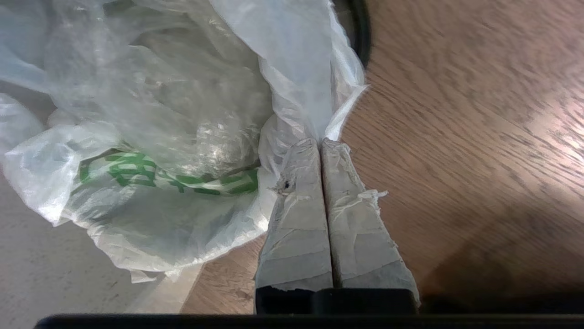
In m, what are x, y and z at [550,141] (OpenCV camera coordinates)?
(0.318, -0.029, 0.359)

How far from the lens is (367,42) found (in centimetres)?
37.4

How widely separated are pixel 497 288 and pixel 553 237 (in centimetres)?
12.2

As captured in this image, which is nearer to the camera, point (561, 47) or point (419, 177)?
point (561, 47)

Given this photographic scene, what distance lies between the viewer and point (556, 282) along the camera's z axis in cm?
44.3

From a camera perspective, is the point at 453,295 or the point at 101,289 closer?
the point at 101,289

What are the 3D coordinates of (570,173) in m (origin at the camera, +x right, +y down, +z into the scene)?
(0.352, 0.012, 0.369)

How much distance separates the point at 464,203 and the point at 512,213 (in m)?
0.06

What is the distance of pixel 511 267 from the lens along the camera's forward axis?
1.480ft

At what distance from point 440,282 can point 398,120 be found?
29.9 cm

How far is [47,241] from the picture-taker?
1.249 feet

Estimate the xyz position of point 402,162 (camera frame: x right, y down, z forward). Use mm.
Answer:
(161, -3, 434)

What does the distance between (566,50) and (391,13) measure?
192mm

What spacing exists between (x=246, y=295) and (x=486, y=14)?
2.258 ft

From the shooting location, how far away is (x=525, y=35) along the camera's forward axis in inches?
12.82

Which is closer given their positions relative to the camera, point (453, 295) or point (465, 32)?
point (465, 32)

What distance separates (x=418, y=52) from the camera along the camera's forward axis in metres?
0.37

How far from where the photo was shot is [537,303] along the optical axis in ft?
1.53

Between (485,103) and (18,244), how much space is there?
616 millimetres

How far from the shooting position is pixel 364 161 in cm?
45.4

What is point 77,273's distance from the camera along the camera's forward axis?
370 mm
